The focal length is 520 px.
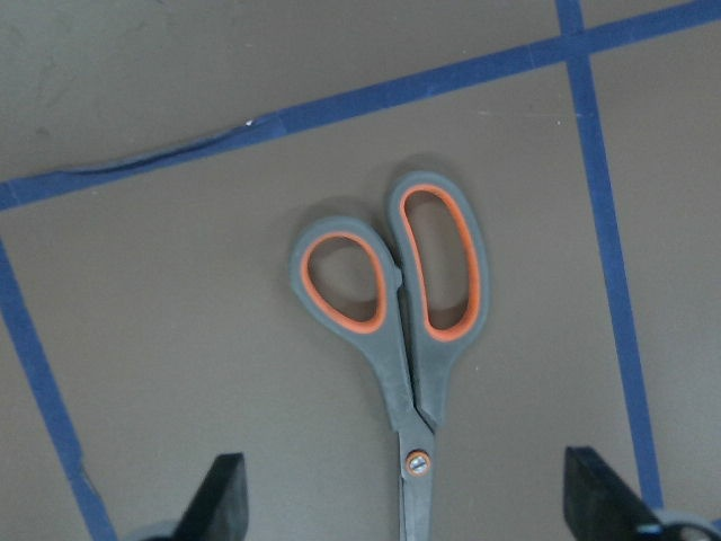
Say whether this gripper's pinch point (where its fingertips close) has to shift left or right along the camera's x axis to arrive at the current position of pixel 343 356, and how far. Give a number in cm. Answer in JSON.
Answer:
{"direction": "left", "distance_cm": 2.0}

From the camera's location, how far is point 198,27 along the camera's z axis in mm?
188

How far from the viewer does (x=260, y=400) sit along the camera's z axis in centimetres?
21.1

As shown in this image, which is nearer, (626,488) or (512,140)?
(626,488)

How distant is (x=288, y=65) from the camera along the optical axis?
0.193m

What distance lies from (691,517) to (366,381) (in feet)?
0.555

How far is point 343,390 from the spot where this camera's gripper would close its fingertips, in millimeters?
58

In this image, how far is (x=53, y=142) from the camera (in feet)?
0.617

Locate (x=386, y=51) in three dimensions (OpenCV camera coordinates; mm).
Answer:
(9, -83, 196)

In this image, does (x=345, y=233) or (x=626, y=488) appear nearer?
(x=626, y=488)

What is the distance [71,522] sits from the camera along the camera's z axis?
0.211 m

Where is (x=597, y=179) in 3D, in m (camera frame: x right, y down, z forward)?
(0.096, -0.038, 0.213)

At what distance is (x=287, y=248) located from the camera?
203 millimetres

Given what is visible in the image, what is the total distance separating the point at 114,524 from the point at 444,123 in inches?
8.23

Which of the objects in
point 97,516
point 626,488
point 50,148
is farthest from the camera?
point 97,516

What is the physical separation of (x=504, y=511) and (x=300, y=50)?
21.0 centimetres

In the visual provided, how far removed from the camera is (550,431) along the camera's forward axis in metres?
0.228

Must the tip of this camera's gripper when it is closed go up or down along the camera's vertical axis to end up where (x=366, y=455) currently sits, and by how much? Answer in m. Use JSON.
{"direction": "down", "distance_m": 0.019}

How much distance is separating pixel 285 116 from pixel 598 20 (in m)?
0.128

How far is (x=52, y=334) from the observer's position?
7.81 inches

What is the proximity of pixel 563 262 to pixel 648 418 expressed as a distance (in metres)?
0.084

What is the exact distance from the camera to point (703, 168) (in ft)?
0.712

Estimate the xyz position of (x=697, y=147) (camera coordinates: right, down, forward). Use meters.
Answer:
(0.139, -0.052, 0.215)

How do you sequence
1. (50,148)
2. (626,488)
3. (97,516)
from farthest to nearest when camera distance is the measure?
1. (97,516)
2. (50,148)
3. (626,488)

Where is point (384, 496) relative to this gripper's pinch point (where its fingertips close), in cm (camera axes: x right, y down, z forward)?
(-0.2, 3.8, 6.3)

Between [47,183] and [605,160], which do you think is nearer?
[47,183]

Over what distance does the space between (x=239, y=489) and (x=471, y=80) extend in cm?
16.4
